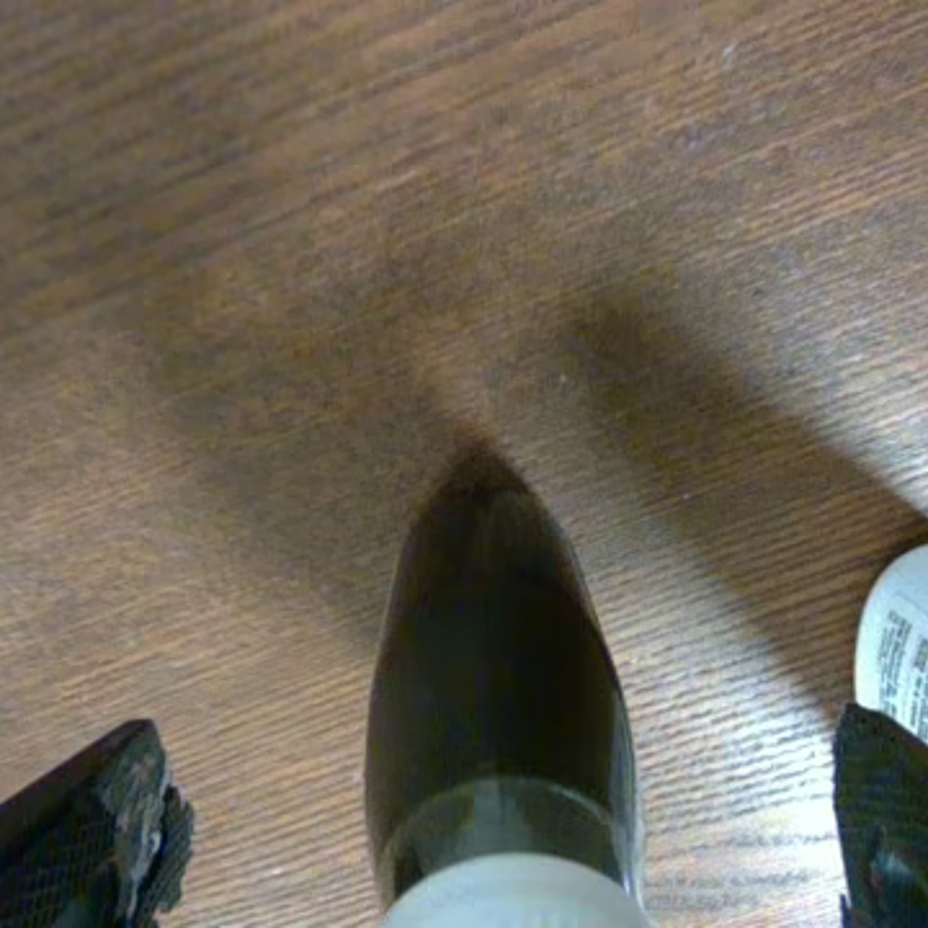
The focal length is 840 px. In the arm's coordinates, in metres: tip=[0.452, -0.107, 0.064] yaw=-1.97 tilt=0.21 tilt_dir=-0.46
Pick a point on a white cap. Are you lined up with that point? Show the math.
White cap: at (506, 890)
Spot straight below the gripper: (465, 767)
Error right in the image ≈ 0.003 m
Error up in the image ≈ 0.003 m
Image right, in the arm's axes = (cos(yaw), sin(yaw)) = (cos(-1.97), sin(-1.97)) = (-0.389, -0.921)
Image up, in the arm's axes = (-sin(yaw), cos(yaw)) = (0.921, -0.389)
Move = error right * image right + error up * image up = 0.003 * (-0.389, -0.921) + 0.003 * (0.921, -0.389) = (0.002, -0.004) m
Goal = tip + move = (0.452, -0.107) + (0.002, -0.004) = (0.454, -0.111) m
Length of the move = sqrt(0.002^2 + (-0.004)^2) = 0.004 m
Lined up (within 0.02 m)? 0.004 < 0.02, so yes
